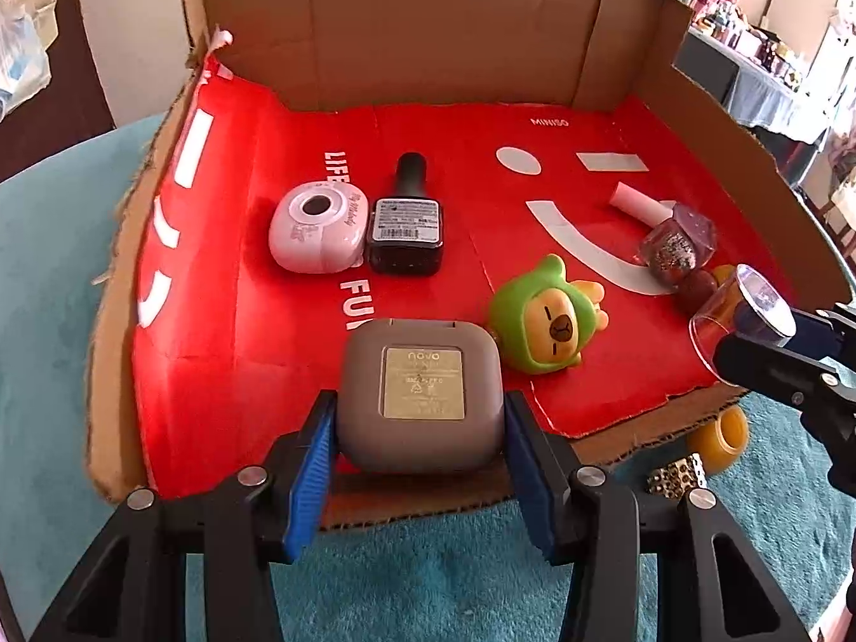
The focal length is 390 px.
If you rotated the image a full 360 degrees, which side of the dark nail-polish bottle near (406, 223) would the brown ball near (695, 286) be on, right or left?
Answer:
right
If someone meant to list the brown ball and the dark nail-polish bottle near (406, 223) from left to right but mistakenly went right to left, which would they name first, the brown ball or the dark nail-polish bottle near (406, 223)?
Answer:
the brown ball
